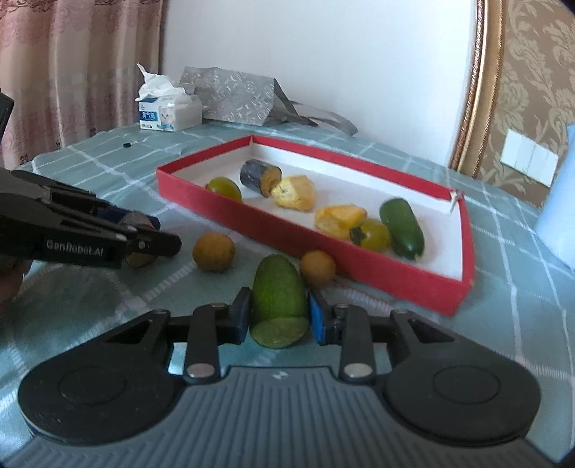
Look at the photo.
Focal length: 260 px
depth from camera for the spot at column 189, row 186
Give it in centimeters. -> 24.6 cm
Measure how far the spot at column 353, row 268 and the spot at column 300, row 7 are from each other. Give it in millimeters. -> 868 mm
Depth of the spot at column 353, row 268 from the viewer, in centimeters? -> 19.1 cm
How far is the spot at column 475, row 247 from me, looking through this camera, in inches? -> 10.1 in
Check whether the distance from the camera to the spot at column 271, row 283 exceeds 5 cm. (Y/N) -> Y
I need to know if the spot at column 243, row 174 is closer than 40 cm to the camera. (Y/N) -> Y
